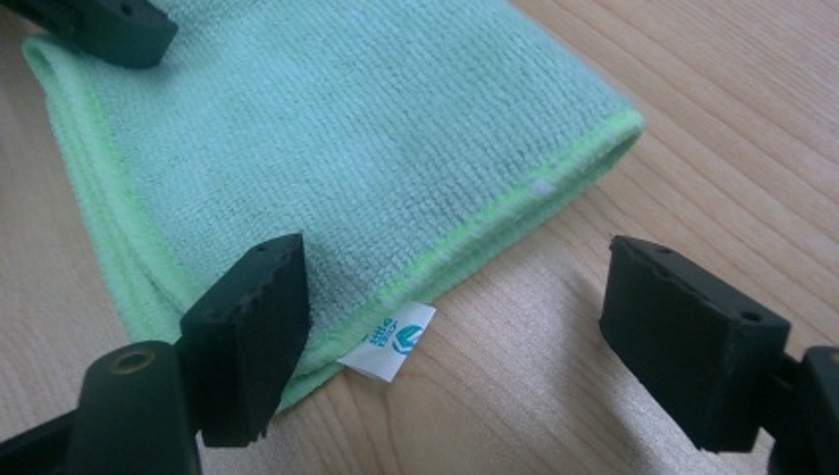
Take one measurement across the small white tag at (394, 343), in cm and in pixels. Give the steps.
True span ≈ 2.3 cm
Endpoints: (361, 374), (433, 308)
Span in the image = sqrt((433 - 361)^2 + (374 - 308)^2) = 98 px
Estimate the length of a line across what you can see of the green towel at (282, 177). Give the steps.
True span ≈ 11.8 cm
Endpoints: (94, 244), (589, 70)
Span in the image = sqrt((589 - 94)^2 + (244 - 70)^2) = 525 px
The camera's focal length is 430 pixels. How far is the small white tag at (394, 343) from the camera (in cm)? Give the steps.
Distance = focal length * true span / span in the image = 430 * 2.3 / 98 = 10.1 cm
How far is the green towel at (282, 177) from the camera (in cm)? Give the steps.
Distance = focal length * true span / span in the image = 430 * 11.8 / 525 = 9.7 cm
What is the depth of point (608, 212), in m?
0.119
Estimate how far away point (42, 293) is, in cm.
11.7
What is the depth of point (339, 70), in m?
0.104
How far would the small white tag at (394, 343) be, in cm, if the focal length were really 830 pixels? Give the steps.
Distance = focal length * true span / span in the image = 830 * 2.3 / 98 = 19.5 cm
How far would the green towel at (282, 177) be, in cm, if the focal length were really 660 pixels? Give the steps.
Distance = focal length * true span / span in the image = 660 * 11.8 / 525 = 14.8 cm
